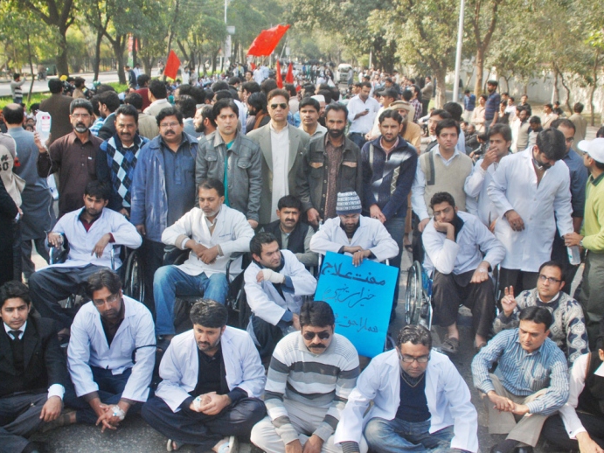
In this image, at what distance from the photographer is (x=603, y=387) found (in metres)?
4.19

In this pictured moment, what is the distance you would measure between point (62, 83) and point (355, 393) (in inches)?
280

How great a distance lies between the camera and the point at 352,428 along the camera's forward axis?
13.1 ft

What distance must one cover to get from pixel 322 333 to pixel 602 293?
2736 mm

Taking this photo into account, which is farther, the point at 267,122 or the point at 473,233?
the point at 267,122

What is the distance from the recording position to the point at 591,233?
5302 millimetres

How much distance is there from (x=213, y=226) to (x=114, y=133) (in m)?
2.00

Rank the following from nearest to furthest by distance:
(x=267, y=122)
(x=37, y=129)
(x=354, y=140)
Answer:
(x=37, y=129)
(x=267, y=122)
(x=354, y=140)

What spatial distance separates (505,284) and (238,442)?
3.01 meters

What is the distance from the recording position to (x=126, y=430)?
439 cm

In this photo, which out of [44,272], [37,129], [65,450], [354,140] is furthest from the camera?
[354,140]

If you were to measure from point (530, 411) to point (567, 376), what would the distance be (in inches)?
14.7

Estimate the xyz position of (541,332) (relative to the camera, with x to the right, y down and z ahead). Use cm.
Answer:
(168, 75, 429)

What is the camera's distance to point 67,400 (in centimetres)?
440

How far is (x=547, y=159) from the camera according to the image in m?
5.32

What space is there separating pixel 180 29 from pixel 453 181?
35.4m

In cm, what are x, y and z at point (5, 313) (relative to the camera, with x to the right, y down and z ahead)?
(-205, 60, 427)

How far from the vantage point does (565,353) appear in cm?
484

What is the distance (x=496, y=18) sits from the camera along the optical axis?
60.3 ft

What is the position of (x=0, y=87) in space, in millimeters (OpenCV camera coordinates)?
(-18690, -8589, 38289)

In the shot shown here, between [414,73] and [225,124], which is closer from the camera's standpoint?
[225,124]

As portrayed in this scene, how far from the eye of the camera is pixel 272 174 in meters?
6.22

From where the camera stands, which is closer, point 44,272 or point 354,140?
point 44,272
